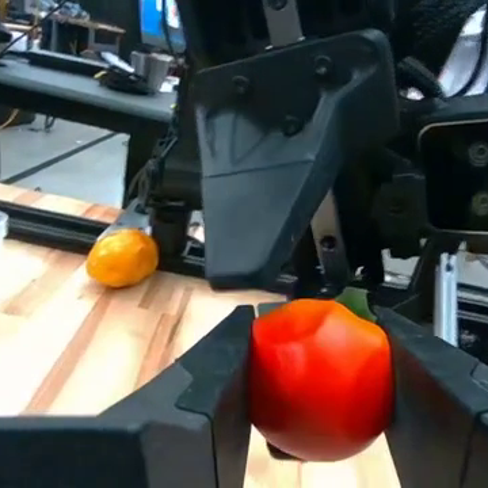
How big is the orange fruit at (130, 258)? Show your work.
True size ≈ 8.2 cm
Edge pixels: (87, 258), (157, 258)
Size in pixels = 157 - 87 = 70 px
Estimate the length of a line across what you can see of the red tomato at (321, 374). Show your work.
True size ≈ 3.2 cm
Edge pixels: (321, 300), (321, 460)
Size in pixels = 460 - 300 = 160 px
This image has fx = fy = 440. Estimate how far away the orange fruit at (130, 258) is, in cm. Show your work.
Distance = focal length · true size / size in pixels = 440 · 8.2 / 70 = 51.5 cm
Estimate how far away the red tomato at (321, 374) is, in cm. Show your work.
Distance = focal length · true size / size in pixels = 440 · 3.2 / 160 = 8.8 cm
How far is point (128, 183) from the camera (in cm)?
91.5
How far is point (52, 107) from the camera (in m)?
0.886
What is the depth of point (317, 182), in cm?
11.1
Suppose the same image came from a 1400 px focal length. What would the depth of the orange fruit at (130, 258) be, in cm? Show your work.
Distance = focal length · true size / size in pixels = 1400 · 8.2 / 70 = 164.0 cm
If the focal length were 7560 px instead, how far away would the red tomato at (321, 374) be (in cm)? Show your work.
Distance = focal length · true size / size in pixels = 7560 · 3.2 / 160 = 151.2 cm
